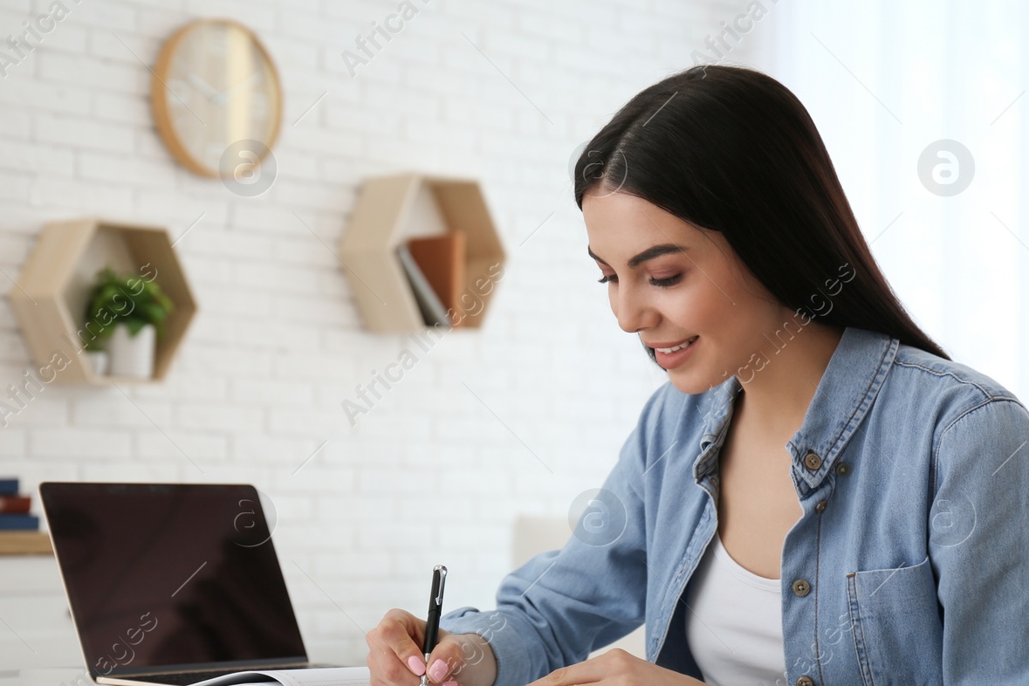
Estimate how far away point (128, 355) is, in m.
3.371
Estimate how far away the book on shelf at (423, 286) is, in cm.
382.4
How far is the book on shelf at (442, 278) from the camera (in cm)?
383.0
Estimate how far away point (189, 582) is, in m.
1.562
